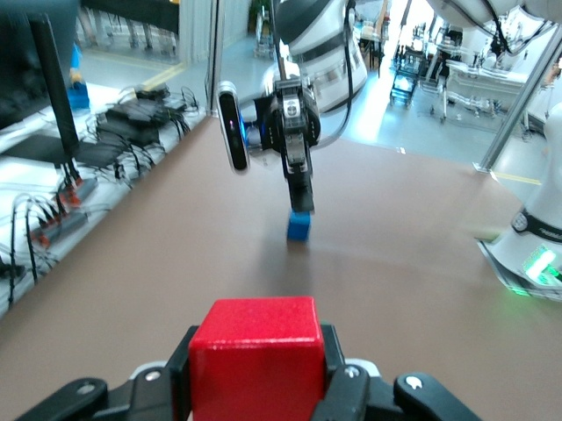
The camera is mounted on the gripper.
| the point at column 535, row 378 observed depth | 59.3 centimeters |
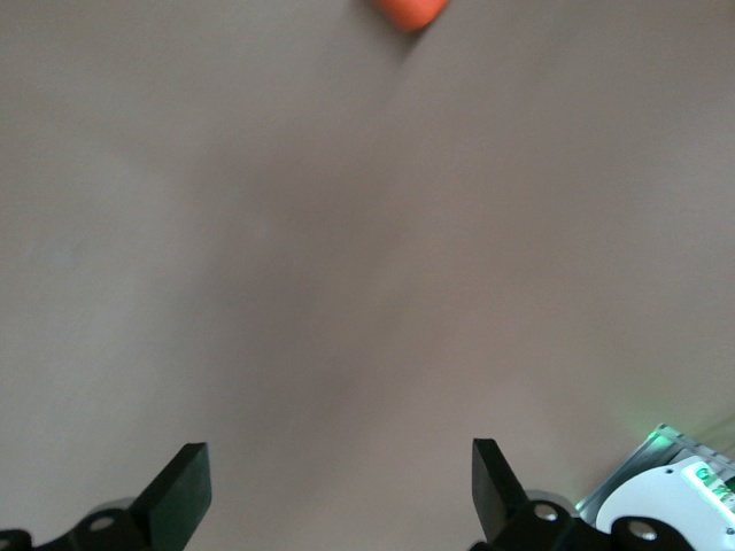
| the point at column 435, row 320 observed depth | 40.3 centimeters |
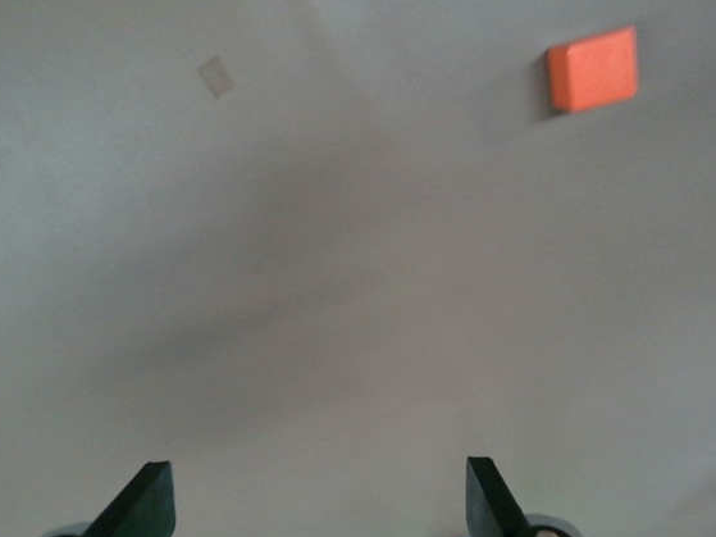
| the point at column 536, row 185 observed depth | 46.4 centimeters |
